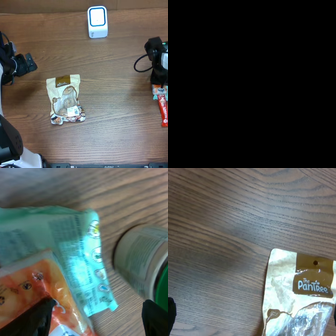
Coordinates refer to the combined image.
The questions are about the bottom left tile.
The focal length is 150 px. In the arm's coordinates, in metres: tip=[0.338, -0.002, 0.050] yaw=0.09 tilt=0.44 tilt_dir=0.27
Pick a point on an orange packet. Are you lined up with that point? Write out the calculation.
Orange packet: pixel (16, 294)
Where the gripper would land: (80, 281)
Gap right in the picture ≈ -0.045 m
Gap up in the picture ≈ 0.008 m (measured in the arm's xy plane; from this camera angle, the point appears below the landing spot)
Picture right, in the arm's axes = (cos(yaw), sin(yaw)) = (cos(0.09), sin(0.09)) = (0.996, 0.090)
Picture up, in the arm's axes = (-sin(yaw), cos(yaw)) = (-0.090, 0.996)
Move = gap right * picture right + gap up * picture up = -0.045 * (0.996, 0.090) + 0.008 * (-0.090, 0.996) = (-0.046, 0.004) m
Goal = tip + move = (0.338, -0.002) + (-0.046, 0.004) = (0.292, 0.002) m
Length of the move = sqrt((-0.046)^2 + 0.004^2) = 0.046 m
Lined up (within 0.02 m)? 0.046 >= 0.02, so no
